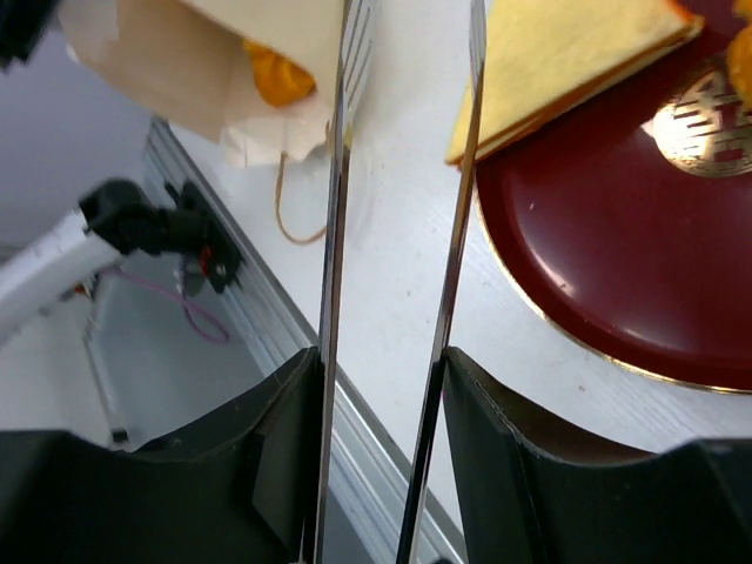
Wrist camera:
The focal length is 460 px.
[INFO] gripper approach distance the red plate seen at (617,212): 14 cm
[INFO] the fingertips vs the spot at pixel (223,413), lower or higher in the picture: Higher
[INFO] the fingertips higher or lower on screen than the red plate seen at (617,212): Lower
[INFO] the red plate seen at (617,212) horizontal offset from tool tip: Right: 15 cm
